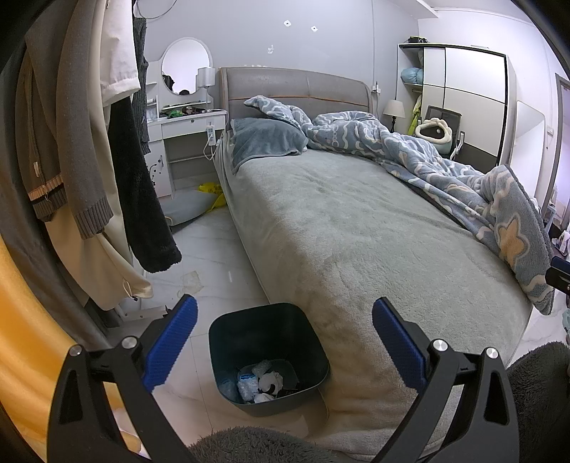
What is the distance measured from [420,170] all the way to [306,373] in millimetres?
798

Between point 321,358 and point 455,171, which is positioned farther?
point 455,171

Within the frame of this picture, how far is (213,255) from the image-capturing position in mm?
1070

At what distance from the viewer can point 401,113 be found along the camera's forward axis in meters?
1.985

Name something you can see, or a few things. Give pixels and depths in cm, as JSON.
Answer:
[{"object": "dark square trash bin", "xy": [228, 328], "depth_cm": 47.3}, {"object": "yellow bag", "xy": [214, 194], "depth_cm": 150.4}, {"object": "crumpled scrap", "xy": [191, 280], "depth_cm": 91.7}, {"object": "white dresser", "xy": [178, 126], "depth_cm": 128.7}]

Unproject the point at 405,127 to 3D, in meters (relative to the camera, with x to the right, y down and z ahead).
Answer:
(1.600, -1.426, 2.290)

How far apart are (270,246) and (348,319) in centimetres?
34.7

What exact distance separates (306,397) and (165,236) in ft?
1.755

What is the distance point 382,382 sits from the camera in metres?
0.229

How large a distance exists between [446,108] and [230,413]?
2894 millimetres

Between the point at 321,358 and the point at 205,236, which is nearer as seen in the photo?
the point at 321,358

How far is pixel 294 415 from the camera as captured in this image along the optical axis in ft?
1.546

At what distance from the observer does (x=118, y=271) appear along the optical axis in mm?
407

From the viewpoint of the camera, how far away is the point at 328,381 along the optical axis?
0.343 metres

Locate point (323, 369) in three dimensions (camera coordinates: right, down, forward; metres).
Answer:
(0.081, 0.269, 0.376)

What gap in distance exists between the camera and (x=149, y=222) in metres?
0.491

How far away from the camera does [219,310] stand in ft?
2.592

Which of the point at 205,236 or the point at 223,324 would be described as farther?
the point at 205,236
